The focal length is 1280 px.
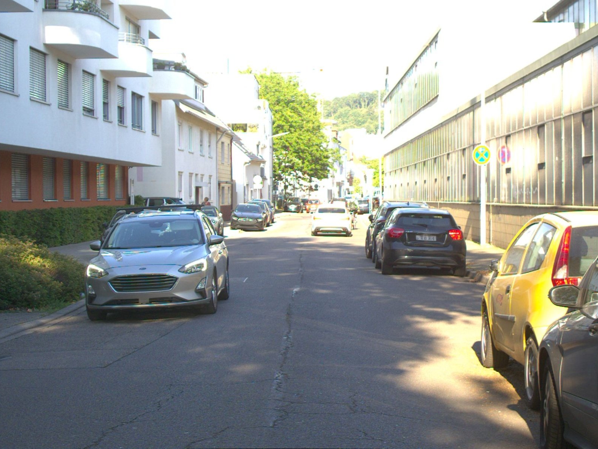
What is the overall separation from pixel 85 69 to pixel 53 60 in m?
3.52

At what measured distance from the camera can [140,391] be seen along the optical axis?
10.7 metres

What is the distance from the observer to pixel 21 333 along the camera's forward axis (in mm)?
16324

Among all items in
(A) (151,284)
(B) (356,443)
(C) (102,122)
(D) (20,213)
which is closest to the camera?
(B) (356,443)

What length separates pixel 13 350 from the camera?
14.8 metres

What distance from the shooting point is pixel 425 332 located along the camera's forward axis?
15.6m

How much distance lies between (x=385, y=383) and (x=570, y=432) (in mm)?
3683

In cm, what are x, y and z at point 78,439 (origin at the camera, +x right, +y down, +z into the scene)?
(-147, 143, 854)

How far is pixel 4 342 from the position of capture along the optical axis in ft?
50.5

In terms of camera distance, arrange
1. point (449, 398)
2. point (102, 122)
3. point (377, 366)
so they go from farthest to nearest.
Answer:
point (102, 122) > point (377, 366) > point (449, 398)

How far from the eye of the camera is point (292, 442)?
829 cm

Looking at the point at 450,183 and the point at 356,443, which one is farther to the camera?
the point at 450,183

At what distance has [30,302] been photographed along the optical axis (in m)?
19.2

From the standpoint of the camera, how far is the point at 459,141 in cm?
5024

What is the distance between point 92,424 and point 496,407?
310 cm

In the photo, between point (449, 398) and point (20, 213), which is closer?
point (449, 398)

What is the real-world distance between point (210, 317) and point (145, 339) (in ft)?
7.80

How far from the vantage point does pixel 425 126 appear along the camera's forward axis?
6566 cm

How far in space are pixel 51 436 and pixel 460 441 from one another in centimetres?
277

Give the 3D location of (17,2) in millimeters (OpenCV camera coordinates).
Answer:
(-6683, -5231, 30277)

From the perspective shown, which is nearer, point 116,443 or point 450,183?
point 116,443

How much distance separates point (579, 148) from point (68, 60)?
1890 cm

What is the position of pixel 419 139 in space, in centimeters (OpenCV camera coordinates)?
(649, -456, 6922)
